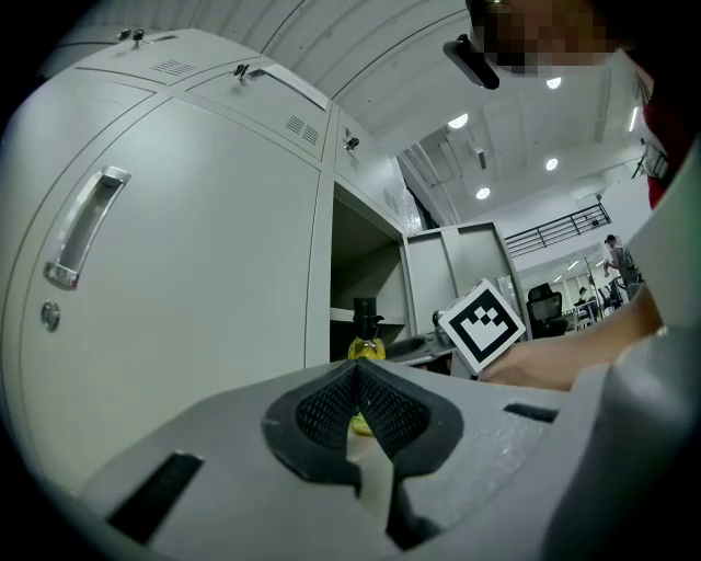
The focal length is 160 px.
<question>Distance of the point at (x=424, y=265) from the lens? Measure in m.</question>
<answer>0.404 m</answer>
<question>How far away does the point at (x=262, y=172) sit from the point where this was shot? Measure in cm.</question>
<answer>16.8 cm</answer>
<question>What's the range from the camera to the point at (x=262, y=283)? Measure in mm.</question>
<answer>143 mm</answer>
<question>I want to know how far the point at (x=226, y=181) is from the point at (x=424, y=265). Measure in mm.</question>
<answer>421 mm</answer>
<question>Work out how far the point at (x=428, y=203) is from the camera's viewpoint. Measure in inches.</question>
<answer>181.1 in</answer>
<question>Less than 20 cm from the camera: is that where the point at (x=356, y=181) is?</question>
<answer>No</answer>
